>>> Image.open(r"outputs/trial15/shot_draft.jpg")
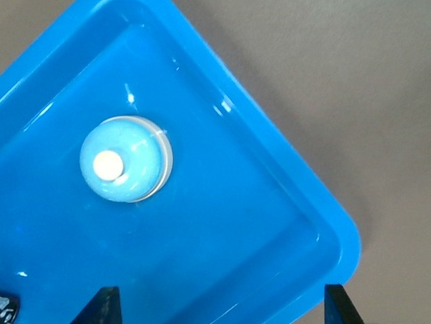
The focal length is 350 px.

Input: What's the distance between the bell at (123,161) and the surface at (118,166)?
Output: 0.005 metres
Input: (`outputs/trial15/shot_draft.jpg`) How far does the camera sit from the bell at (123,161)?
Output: 0.235 metres
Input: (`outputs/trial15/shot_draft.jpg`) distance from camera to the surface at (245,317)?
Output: 0.264 metres
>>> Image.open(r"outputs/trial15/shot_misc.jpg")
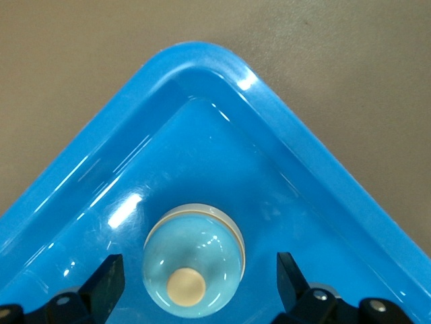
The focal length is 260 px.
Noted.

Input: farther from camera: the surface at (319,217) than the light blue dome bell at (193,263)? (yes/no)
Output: yes
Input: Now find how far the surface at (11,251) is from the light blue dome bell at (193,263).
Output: 0.109 metres
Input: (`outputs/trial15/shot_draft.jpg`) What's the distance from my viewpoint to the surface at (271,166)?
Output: 0.249 metres
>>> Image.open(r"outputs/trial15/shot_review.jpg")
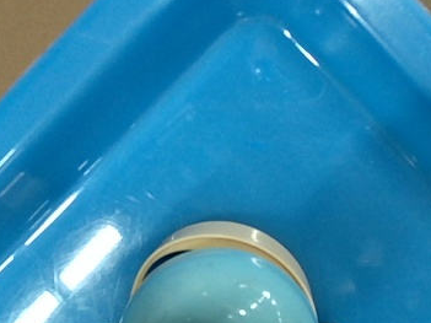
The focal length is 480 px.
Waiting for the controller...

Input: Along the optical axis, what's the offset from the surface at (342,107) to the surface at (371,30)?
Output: -0.030 metres
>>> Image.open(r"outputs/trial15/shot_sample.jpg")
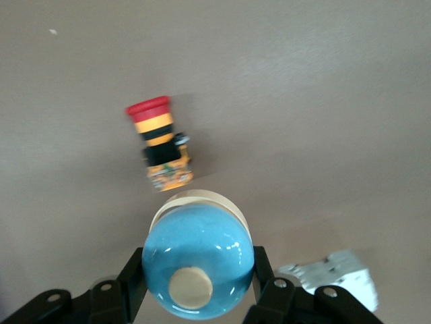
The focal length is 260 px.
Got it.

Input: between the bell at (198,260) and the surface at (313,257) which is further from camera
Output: the surface at (313,257)
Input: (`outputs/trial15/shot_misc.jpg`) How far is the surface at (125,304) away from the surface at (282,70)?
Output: 0.187 metres
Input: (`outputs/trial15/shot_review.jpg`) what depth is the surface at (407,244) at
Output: 0.148 metres
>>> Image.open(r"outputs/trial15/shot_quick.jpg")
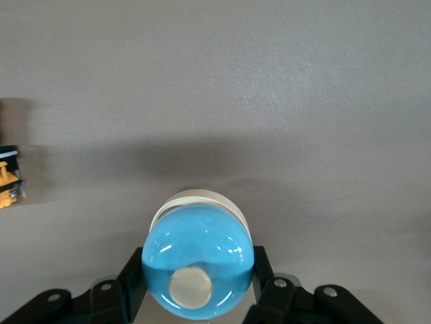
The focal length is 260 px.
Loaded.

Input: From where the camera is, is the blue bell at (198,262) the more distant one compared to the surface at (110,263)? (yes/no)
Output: no
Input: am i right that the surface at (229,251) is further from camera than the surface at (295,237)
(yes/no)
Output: no
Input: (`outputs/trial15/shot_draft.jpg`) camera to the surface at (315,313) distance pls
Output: 0.273 metres
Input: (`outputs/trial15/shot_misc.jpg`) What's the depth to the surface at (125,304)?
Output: 0.179 metres
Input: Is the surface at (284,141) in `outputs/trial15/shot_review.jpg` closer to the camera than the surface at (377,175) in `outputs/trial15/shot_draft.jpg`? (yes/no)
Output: yes
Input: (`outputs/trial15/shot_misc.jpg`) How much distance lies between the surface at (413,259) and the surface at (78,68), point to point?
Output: 0.226 metres
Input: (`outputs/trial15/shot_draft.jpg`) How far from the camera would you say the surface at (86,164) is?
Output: 0.240 metres
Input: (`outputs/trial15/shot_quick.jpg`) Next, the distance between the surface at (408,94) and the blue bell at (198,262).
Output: 0.172 metres
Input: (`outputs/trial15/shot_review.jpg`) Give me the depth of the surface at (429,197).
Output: 0.145 metres
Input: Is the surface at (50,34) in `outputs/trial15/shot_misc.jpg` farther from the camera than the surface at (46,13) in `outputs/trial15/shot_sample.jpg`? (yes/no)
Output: no
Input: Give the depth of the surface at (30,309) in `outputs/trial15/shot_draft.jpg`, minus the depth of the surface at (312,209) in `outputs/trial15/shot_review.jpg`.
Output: 0.152 metres
